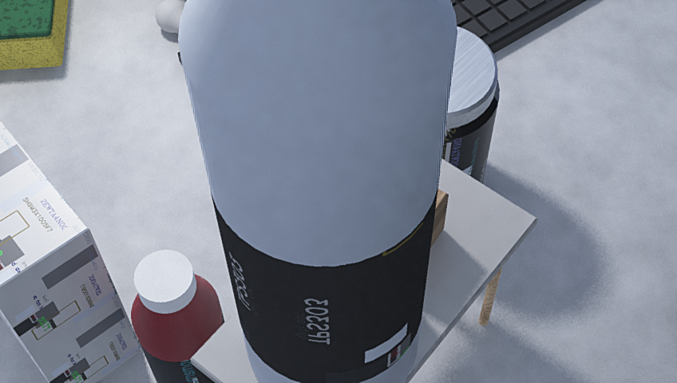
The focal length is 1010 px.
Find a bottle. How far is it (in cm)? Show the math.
Pixel: (173, 315)
Edges: (131, 316), (223, 316)
Span in the image = 223 − 131 = 92 px
Real span ≈ 4.9 cm
Depth = focal length × real span / span in the image = 1010 × 4.9 / 92 = 53.8 cm
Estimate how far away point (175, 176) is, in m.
0.706
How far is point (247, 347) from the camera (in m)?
0.481
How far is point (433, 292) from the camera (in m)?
0.528
